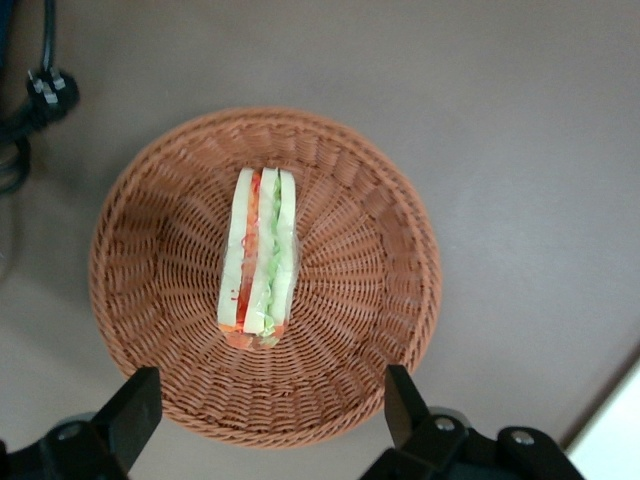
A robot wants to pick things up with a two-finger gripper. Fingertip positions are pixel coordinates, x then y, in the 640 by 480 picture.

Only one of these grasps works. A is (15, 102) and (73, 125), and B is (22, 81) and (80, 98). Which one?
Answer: B

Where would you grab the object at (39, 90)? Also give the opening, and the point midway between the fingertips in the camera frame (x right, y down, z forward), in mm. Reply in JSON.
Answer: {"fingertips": [[23, 80], [76, 107]], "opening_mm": 49, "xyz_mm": [-236, -131, 334]}

